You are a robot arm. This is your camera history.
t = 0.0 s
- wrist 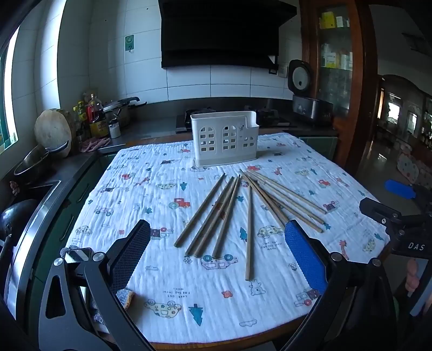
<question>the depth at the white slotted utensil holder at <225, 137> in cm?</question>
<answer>The distance between the camera and the white slotted utensil holder at <225, 137> comes out to 45.3 cm.</answer>
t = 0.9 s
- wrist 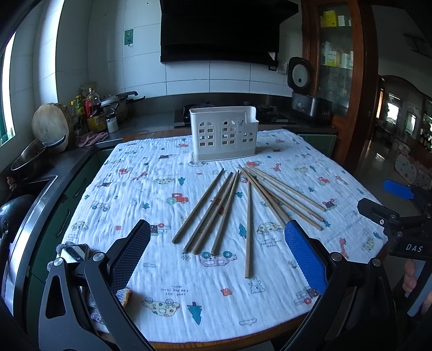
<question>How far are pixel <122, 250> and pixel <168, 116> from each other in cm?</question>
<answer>The vector from pixel <122, 250> to pixel <168, 116> has a length of 106.5 cm.</answer>
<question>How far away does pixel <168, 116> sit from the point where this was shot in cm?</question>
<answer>Looking through the camera, pixel <168, 116> is about 101.0 cm away.</answer>
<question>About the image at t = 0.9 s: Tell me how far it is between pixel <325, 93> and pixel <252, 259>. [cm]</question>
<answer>The straight-line distance between pixel <325, 93> and pixel <252, 259> is 147.3 cm.</answer>
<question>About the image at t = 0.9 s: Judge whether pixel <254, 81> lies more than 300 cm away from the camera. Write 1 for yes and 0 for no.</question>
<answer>0</answer>
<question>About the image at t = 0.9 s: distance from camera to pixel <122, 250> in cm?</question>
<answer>Seen from the camera, pixel <122, 250> lies at a depth of 6.9 cm.</answer>
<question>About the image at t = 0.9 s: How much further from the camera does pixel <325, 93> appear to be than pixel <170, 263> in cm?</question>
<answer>How much farther pixel <325, 93> is than pixel <170, 263> from the camera: 86.6 cm.</answer>
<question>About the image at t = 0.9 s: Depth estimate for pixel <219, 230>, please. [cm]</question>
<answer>Along the camera's viewing axis, pixel <219, 230> is 26.8 cm out.</answer>
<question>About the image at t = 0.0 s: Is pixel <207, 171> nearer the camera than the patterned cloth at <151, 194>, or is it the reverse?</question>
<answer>Between the patterned cloth at <151, 194> and pixel <207, 171>, the nearer to the camera turns out to be the patterned cloth at <151, 194>.</answer>
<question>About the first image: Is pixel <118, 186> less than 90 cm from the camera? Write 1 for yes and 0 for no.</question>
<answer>1</answer>
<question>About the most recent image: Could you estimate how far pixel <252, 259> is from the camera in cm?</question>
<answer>The distance from the camera to pixel <252, 259> is 22.6 cm.</answer>
